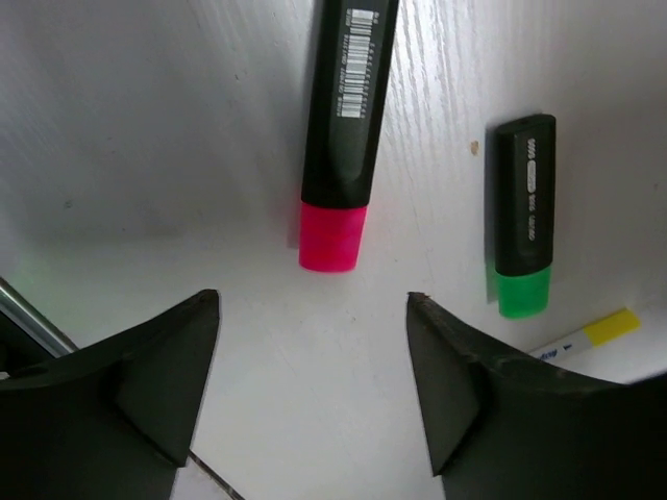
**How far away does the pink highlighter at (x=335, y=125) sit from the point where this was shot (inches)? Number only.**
5.6

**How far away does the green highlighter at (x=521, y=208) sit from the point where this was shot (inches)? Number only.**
6.9

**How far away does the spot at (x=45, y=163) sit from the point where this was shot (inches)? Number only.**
5.8

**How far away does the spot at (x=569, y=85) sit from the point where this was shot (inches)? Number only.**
6.3

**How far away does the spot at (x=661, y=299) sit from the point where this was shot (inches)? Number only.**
9.9

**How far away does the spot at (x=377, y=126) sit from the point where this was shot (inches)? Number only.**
5.8

